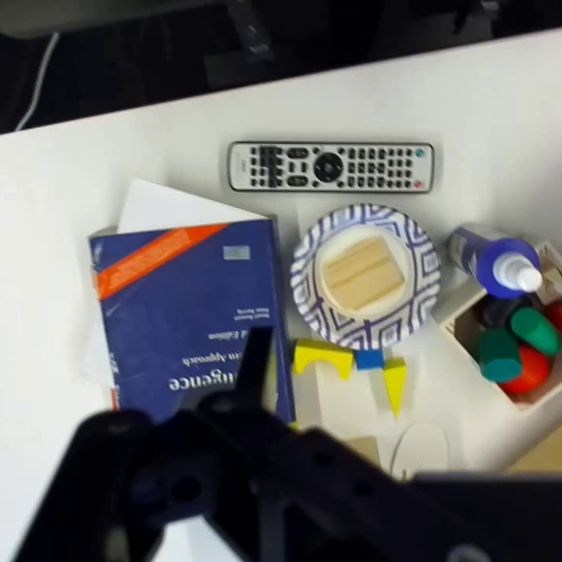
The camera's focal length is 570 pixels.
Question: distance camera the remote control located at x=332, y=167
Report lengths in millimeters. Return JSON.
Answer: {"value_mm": 588}

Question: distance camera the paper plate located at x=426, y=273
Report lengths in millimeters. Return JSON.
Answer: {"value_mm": 582}

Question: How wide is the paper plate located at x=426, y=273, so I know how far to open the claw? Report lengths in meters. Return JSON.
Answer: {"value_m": 0.154}

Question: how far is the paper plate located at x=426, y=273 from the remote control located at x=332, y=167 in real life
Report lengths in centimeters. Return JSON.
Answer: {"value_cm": 14.5}

